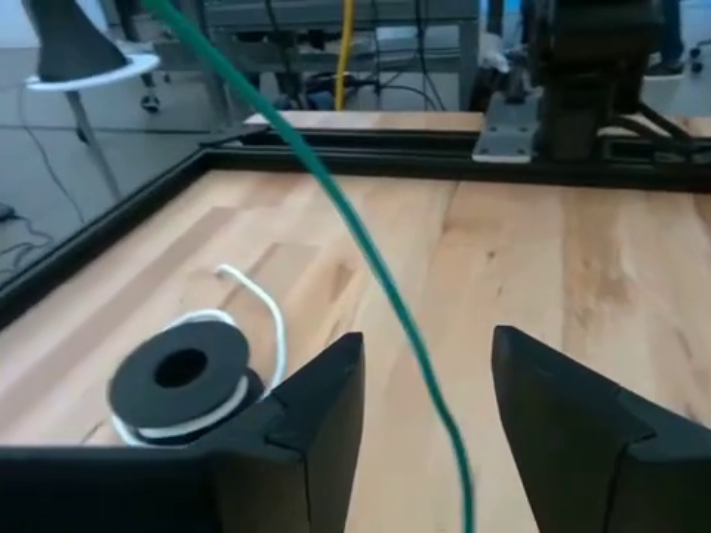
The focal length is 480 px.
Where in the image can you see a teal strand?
[363,237]

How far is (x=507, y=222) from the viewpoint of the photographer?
1.215ft

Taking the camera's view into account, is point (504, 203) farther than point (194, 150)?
No

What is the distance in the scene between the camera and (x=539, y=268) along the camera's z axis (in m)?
0.318

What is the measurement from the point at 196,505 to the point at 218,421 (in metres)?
0.214

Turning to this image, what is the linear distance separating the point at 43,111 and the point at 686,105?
4.031 meters

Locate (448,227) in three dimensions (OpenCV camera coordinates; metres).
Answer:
(0.073, -0.031, 0.375)

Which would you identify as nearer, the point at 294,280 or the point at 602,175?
the point at 294,280

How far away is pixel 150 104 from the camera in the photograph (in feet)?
10.823

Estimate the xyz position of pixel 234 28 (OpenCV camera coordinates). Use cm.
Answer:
(-52.5, -104.2, 213.9)

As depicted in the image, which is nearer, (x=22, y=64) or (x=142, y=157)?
(x=142, y=157)

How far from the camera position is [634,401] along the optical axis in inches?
2.65

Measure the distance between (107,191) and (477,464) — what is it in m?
2.505

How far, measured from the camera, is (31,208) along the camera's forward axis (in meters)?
2.293

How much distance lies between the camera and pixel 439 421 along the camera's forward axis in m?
0.232

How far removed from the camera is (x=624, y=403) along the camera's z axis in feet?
0.219

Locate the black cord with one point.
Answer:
(182, 376)

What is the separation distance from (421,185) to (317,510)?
389 mm

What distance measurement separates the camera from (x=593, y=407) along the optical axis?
2.59 inches
